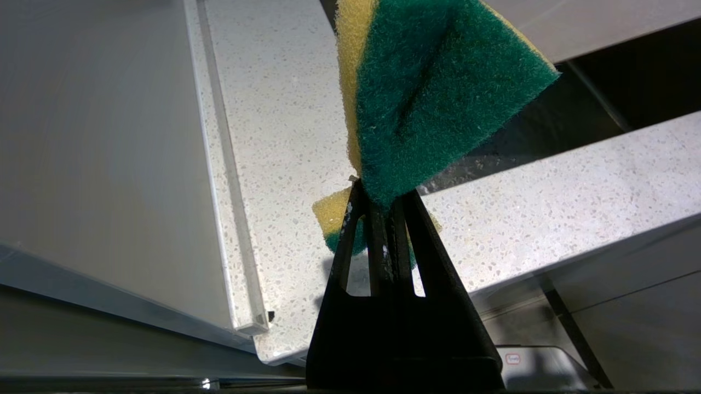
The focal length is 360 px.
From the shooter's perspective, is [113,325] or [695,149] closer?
[113,325]

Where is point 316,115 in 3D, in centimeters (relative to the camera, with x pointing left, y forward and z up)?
(3.8, 40.5, 9.9)

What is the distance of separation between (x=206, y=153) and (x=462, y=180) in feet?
0.83

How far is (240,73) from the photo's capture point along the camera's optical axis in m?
0.44

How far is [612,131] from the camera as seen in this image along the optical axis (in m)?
0.39

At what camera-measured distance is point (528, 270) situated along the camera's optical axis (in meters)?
0.32

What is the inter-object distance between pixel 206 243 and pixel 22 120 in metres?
0.15

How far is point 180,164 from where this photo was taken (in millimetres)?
271

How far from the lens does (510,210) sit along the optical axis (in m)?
0.34

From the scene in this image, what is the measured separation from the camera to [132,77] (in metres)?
0.24

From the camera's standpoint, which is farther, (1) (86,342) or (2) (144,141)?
(2) (144,141)

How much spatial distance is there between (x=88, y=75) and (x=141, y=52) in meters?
0.09

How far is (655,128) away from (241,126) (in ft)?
1.48

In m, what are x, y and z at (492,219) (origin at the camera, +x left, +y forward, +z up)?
(-0.135, 0.338, -0.016)

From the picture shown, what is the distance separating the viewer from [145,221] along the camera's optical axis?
0.20 metres

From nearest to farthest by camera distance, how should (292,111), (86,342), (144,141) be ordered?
(86,342) < (144,141) < (292,111)

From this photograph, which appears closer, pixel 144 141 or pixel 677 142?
pixel 144 141

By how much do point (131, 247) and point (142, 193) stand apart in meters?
0.04

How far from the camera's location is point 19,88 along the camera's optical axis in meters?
0.14

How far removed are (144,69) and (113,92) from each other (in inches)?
2.54

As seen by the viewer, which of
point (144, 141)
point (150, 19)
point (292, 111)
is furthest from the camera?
point (292, 111)

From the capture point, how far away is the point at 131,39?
0.26 metres

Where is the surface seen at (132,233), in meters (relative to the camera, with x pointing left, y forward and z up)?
(0.115, 0.186, -0.017)
